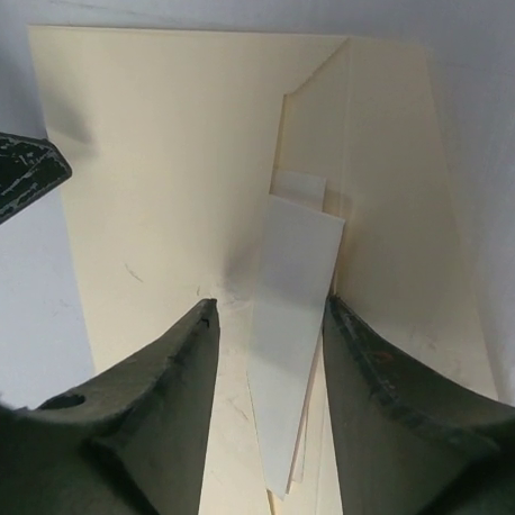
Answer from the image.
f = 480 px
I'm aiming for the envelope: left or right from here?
Left
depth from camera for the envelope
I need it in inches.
5.6 inches
